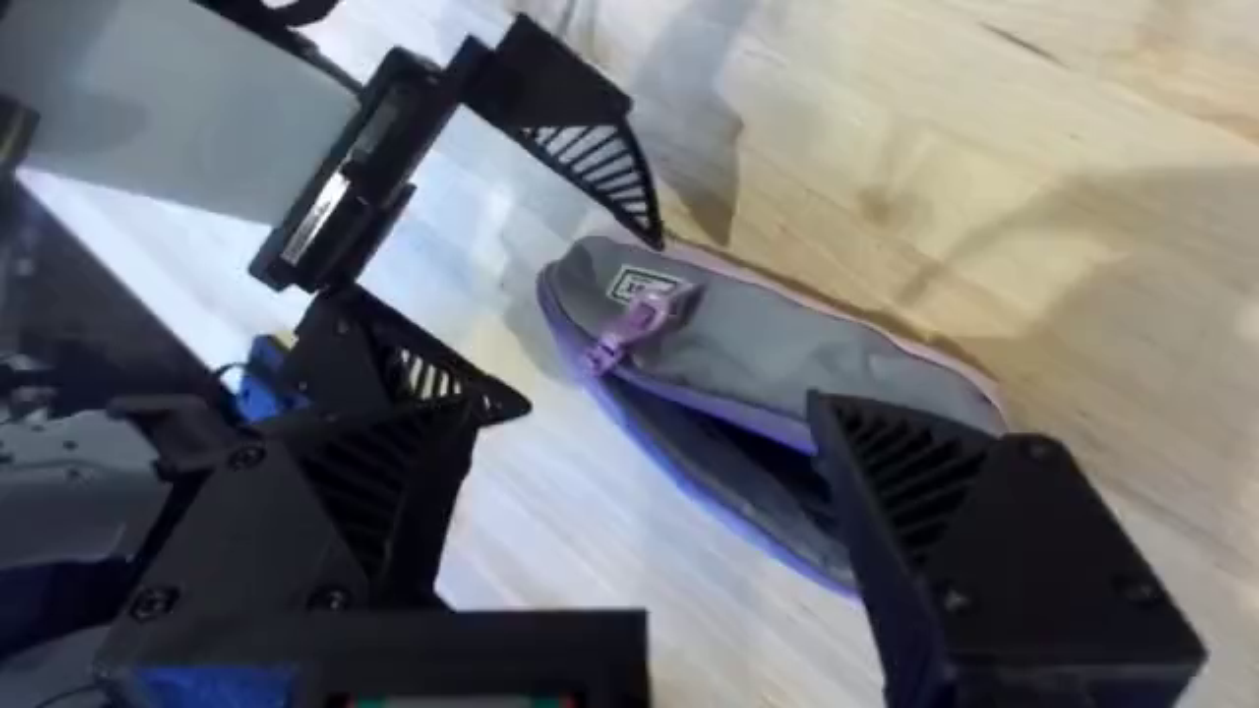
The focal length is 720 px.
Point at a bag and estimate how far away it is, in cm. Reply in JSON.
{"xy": [701, 347], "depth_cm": 30.5}
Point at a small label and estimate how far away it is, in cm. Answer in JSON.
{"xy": [636, 278], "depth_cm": 33.3}
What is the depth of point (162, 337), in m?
0.62
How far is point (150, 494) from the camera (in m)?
0.37
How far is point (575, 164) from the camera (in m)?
0.29
